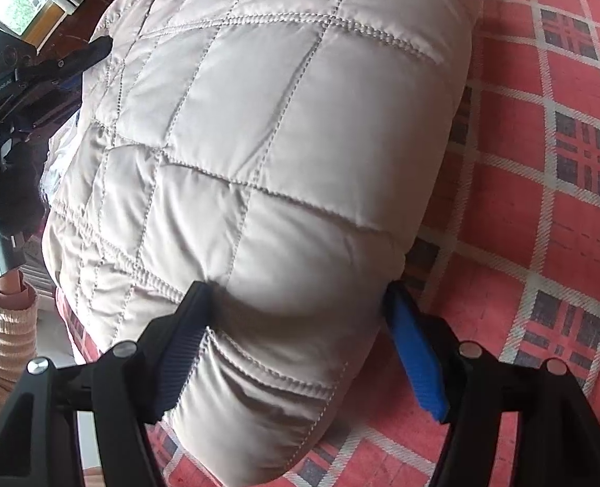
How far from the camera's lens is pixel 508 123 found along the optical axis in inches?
6.10

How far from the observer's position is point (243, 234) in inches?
5.13

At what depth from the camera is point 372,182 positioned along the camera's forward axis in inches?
4.68

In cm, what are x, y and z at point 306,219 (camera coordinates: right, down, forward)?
(0.2, -0.9, 12.0)

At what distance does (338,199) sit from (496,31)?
0.673 feet

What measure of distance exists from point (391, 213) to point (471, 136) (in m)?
0.10

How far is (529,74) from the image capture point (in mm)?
151

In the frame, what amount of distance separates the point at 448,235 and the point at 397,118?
0.08 meters

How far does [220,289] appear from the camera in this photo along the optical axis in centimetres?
13.4

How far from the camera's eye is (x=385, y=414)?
158 millimetres

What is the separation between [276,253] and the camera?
12.4 centimetres

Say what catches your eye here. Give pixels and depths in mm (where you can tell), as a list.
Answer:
- bedspread (585,180)
- jacket (277,117): 127 mm
- cream ribbed sleeve (3,326)

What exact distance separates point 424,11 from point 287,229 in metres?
0.12

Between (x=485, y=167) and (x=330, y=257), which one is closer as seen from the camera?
(x=330, y=257)

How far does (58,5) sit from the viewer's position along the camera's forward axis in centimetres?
123.3

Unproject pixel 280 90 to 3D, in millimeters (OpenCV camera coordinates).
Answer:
(-8, -66, 127)
